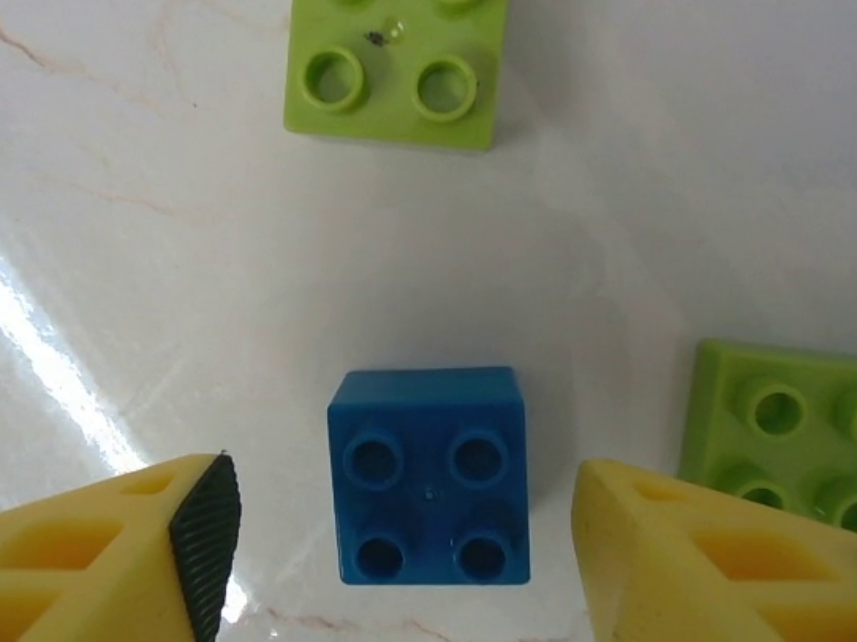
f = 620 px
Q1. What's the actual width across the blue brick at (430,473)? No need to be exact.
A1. roughly 31mm

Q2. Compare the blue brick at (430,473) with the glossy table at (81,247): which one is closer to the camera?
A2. the blue brick

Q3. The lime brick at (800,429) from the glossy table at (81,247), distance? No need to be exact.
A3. roughly 130mm

